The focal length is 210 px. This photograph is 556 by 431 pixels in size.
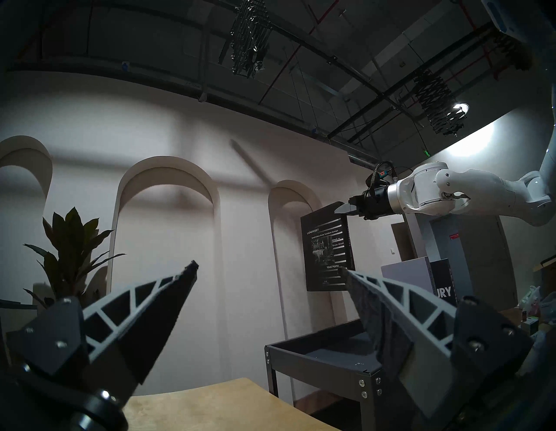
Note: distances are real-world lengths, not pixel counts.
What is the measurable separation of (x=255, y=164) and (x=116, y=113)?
4.444 ft

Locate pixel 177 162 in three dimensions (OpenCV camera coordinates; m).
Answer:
(-0.845, -0.458, 1.833)

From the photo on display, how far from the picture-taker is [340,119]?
199.64 inches

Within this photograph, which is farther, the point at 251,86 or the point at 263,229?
the point at 251,86

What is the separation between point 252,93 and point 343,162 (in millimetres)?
2438

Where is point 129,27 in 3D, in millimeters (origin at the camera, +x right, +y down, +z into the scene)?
(-2182, -2847, 2460)

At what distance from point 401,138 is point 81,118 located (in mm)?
6682

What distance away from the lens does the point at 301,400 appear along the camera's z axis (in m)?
1.668

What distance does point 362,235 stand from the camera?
2707 mm

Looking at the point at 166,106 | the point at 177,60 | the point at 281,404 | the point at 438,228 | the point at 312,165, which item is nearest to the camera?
the point at 281,404

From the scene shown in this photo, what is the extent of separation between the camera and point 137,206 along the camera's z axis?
1.638 meters

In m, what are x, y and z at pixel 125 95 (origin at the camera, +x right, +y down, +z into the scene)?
(-1.351, -1.088, 1.707)

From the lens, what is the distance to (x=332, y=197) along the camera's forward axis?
2.690m

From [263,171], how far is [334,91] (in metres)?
3.386

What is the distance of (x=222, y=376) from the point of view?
1487 mm

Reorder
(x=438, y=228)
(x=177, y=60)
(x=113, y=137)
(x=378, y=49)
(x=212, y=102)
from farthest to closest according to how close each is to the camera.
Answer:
(x=438, y=228)
(x=378, y=49)
(x=177, y=60)
(x=212, y=102)
(x=113, y=137)

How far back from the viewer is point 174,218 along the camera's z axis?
1.767 meters

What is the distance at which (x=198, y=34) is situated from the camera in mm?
2915

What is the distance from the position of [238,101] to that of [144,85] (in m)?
1.018

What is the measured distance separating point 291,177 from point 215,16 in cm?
282.1

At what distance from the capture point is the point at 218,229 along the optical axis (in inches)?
71.27

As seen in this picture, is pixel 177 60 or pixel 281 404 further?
pixel 177 60

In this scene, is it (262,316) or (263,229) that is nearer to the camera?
(262,316)
